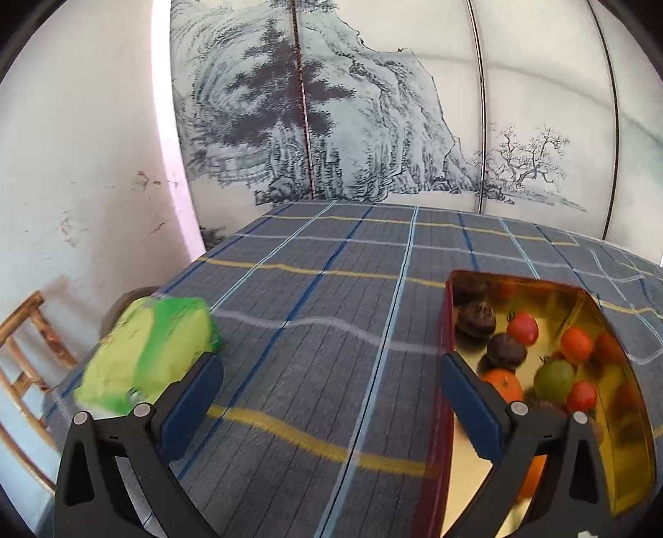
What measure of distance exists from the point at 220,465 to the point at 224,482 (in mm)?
13

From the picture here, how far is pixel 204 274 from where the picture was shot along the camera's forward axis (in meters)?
0.365

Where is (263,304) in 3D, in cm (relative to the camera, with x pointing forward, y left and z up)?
(28.8, 7.8, -4.1)

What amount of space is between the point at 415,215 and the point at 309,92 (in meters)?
0.449

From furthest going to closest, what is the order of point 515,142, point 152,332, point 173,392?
1. point 515,142
2. point 152,332
3. point 173,392

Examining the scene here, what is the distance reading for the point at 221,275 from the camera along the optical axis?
0.358 metres

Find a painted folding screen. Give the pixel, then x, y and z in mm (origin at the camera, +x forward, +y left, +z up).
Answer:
[375,122], at (605, -117, 395)

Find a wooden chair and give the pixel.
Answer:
(23,373)

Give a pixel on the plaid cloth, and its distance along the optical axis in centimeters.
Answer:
(312, 297), 29.3 centimeters

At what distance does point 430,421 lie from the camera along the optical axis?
15.1cm

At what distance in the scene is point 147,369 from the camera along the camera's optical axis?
13.5cm

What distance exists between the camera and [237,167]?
754mm

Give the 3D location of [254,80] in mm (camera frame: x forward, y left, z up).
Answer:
(588, 226, 562)

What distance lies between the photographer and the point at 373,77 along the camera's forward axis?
0.537 m

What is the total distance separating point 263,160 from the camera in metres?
0.725

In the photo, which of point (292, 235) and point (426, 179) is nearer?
point (292, 235)

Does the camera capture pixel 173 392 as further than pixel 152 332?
No

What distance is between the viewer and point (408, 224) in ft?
1.582

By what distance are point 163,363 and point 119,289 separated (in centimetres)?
80.5

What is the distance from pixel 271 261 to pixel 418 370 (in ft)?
0.883
